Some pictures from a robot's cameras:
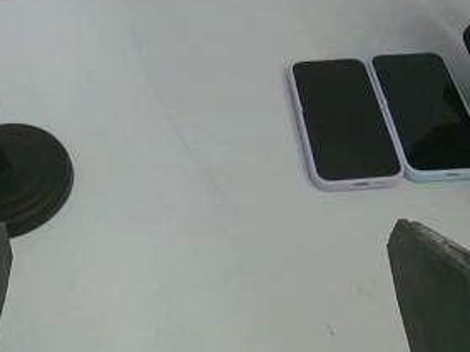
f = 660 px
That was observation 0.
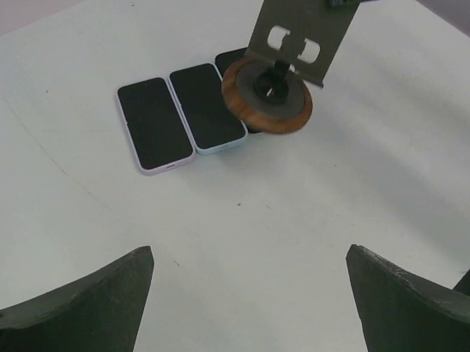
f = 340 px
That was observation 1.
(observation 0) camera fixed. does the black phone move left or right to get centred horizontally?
left
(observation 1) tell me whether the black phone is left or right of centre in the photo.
left
